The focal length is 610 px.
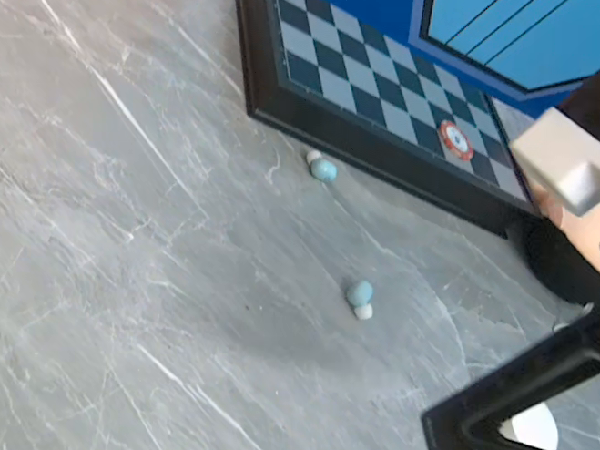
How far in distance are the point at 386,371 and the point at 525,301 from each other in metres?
0.236

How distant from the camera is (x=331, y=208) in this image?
1.746 feet

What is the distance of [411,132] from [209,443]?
35.3 cm

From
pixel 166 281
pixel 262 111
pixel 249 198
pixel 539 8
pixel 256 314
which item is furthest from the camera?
pixel 539 8

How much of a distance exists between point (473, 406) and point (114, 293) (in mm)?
187

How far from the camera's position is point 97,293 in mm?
334

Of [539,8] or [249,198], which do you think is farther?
[539,8]

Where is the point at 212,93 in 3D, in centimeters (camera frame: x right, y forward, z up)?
(-7.2, 49.9, 10.1)

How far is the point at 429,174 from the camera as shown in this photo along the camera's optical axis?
0.617 meters

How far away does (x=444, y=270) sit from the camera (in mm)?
597

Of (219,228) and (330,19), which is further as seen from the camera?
(330,19)

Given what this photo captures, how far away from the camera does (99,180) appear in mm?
372

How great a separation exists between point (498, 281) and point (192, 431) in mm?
391

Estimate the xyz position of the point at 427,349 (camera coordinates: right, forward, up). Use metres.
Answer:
(0.086, 0.524, -0.086)

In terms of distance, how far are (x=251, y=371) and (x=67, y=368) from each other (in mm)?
124

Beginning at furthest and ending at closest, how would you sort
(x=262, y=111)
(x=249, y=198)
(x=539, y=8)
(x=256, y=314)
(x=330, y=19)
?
(x=539, y=8) > (x=330, y=19) > (x=262, y=111) > (x=249, y=198) > (x=256, y=314)

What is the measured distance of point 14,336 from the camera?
0.287 m

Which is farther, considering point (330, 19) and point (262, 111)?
point (330, 19)

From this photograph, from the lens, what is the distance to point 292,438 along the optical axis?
1.272ft

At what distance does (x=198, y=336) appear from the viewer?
37.2cm

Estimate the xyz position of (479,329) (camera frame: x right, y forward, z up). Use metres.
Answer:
(0.135, 0.588, -0.078)

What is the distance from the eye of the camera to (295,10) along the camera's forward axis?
58.2cm

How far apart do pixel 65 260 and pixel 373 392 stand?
0.764 ft
